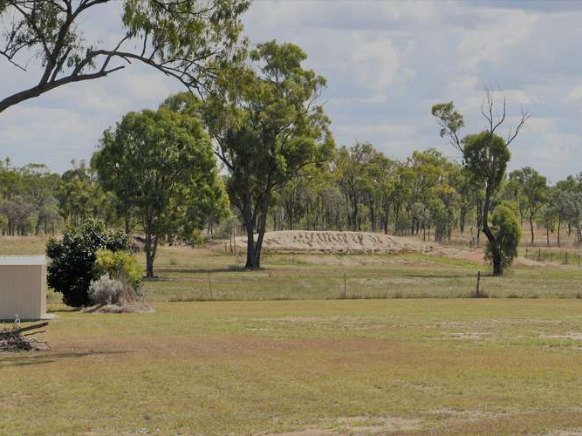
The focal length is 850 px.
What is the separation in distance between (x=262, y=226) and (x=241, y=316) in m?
41.9

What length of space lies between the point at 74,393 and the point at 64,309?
24695 millimetres

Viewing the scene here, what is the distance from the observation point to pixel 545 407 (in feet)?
47.9

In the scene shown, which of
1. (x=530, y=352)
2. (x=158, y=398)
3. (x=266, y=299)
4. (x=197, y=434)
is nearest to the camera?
(x=197, y=434)

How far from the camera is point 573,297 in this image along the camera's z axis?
46.2m

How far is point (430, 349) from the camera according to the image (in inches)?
910

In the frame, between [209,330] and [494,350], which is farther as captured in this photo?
[209,330]

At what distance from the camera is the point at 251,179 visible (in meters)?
77.6

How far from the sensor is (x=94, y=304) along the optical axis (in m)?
39.3

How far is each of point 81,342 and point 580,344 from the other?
1438 cm

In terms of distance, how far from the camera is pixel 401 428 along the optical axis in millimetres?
13003

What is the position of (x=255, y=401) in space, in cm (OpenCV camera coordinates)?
(-64, 329, 1530)

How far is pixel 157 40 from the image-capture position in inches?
928

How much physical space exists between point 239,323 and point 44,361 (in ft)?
38.6

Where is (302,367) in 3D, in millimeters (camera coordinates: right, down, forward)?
(260, 3424, 19530)

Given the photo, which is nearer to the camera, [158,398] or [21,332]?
[158,398]

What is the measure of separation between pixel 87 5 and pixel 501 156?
5450 cm

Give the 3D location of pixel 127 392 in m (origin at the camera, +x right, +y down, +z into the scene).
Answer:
(-3.07, 3.29, 16.10)

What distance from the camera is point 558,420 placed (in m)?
13.2

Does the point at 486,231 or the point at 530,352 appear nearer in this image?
the point at 530,352

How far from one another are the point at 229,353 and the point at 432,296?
86.0 ft

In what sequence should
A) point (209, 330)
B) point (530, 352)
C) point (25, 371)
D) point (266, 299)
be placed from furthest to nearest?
point (266, 299), point (209, 330), point (530, 352), point (25, 371)

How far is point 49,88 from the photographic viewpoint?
22.3m
